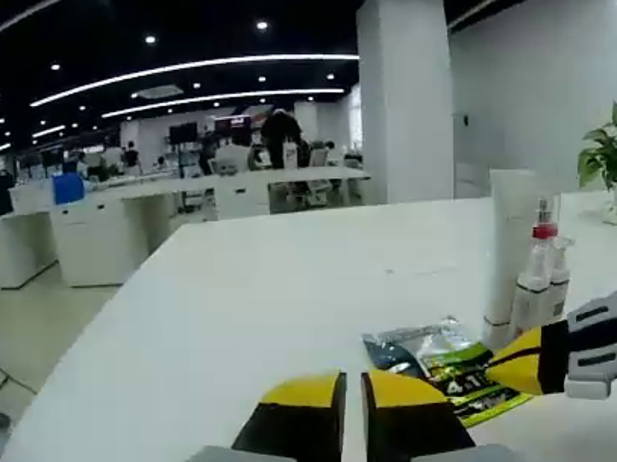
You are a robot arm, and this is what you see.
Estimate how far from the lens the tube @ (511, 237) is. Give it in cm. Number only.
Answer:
25.2
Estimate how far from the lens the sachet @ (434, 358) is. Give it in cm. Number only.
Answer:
28.6
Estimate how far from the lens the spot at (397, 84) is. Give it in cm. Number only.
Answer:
250.3
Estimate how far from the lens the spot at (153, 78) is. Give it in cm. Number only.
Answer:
471.9
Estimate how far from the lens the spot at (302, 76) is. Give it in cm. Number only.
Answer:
512.9
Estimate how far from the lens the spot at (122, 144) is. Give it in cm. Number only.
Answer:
514.2
